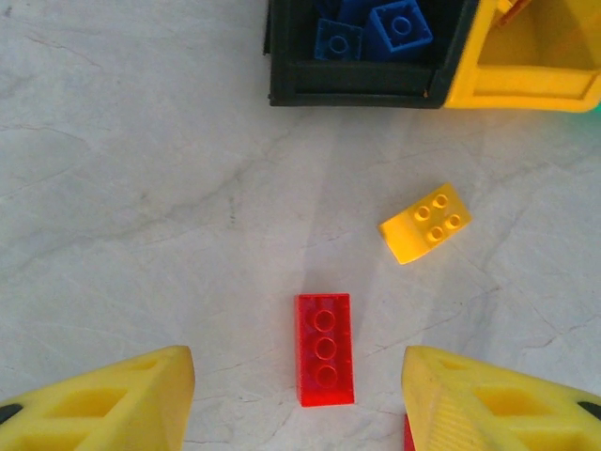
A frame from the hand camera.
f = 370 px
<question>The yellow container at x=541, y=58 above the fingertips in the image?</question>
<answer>Yes.</answer>
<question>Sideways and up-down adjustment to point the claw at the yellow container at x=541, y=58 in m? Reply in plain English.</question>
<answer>Needs 0.204 m to the right and 0.065 m up to point at the yellow container at x=541, y=58.</answer>
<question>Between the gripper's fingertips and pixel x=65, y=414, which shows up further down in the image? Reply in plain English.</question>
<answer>In the image, pixel x=65, y=414 appears further down.</answer>
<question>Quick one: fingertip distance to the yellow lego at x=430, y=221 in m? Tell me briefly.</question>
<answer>Approximately 0.181 m.</answer>
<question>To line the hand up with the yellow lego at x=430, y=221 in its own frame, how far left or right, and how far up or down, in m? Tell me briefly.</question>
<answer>Move 0.090 m to the right and 0.032 m down.</answer>
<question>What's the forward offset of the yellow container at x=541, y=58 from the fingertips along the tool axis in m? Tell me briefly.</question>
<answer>Estimated 0.265 m.</answer>
